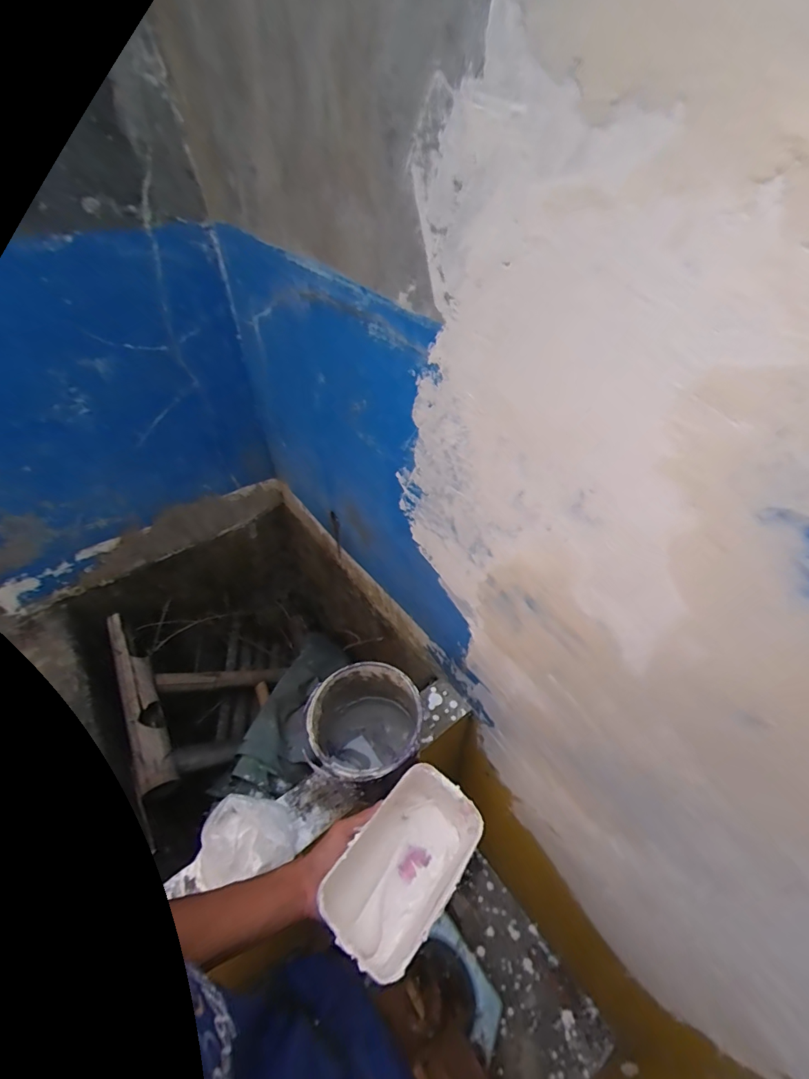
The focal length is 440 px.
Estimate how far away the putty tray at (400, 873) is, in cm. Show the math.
Opposite edges: (461, 790), (345, 953)
Actual size: about 23.2 cm
Size in the image = sqrt((461 - 345)^2 + (953 - 790)^2) = 200 px
Depth = focal length * actual size / size in the image = 440 * 23.2 / 200 = 51.0 cm
